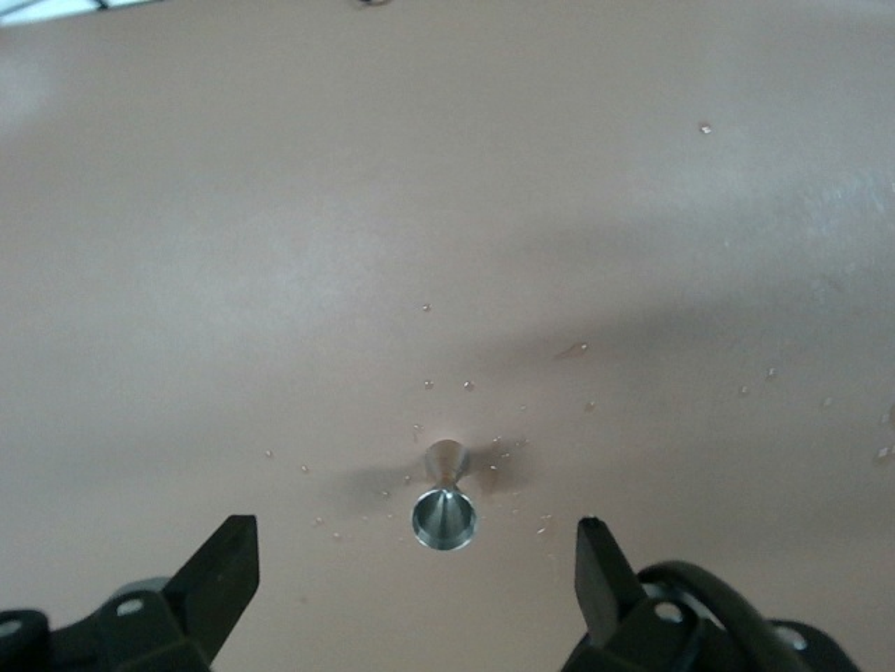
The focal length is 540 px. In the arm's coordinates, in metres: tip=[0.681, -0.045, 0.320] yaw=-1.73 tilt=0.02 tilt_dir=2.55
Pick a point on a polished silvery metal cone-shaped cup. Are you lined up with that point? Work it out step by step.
Polished silvery metal cone-shaped cup: at (445, 521)
Spot straight below the gripper: (443, 372)
Gap right in the image: about 0.002 m
Gap up in the image: about -0.093 m
Image right, in the arm's axes = (cos(yaw), sin(yaw)) = (cos(-1.73), sin(-1.73)) = (-0.159, -0.987)
Image up, in the arm's axes = (-sin(yaw), cos(yaw)) = (0.987, -0.159)
Move = gap right * image right + gap up * image up = 0.002 * (-0.159, -0.987) + (-0.093) * (0.987, -0.159) = (-0.092, 0.013) m
Target = tip + move = (0.681, -0.045) + (-0.092, 0.013) = (0.589, -0.032) m
Length of the move = sqrt((-0.092)^2 + 0.013^2) = 0.093 m
Lined up (within 0.02 m)? 0.093 >= 0.02, so no
